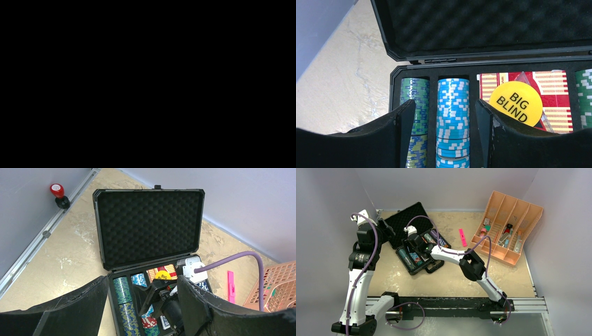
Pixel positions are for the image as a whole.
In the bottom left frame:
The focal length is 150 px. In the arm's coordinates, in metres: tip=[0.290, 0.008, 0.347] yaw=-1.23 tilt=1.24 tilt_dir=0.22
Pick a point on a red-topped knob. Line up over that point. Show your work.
Red-topped knob: at (57, 193)
Spot straight below the gripper: (111, 300)
Gap right in the picture ~ -0.190 m
Gap up in the picture ~ 0.300 m
Picture right, in the arm's axes = (cos(yaw), sin(yaw)) = (cos(-1.23), sin(-1.23)) = (0.334, -0.942)
Picture up, in the arm's axes = (-sin(yaw), cos(yaw)) = (0.942, 0.334)
Move = gap right * picture right + gap up * picture up = -0.190 * (0.334, -0.942) + 0.300 * (0.942, 0.334) = (0.219, 0.279) m
Target = tip + move = (0.290, 0.008) + (0.219, 0.279) = (0.509, 0.287) m
Distance to move = sqrt(0.219**2 + 0.279**2) = 0.355 m
Lined up before moving (within 0.02 m)? 0.355 >= 0.02, so no
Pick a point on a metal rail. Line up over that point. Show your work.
Metal rail: at (34, 246)
Spot straight below the gripper: (111, 300)
Gap right in the picture ~ -0.227 m
Gap up in the picture ~ 0.145 m
Picture right, in the arm's axes = (cos(yaw), sin(yaw)) = (cos(-1.23), sin(-1.23)) = (0.334, -0.942)
Picture up, in the arm's axes = (-sin(yaw), cos(yaw)) = (0.942, 0.334)
Move = gap right * picture right + gap up * picture up = -0.227 * (0.334, -0.942) + 0.145 * (0.942, 0.334) = (0.061, 0.262) m
Target = tip + move = (0.290, 0.008) + (0.061, 0.262) = (0.351, 0.270) m
Distance to move = sqrt(0.061**2 + 0.262**2) = 0.269 m
Lined up before moving (within 0.02 m)? 0.269 >= 0.02, so no
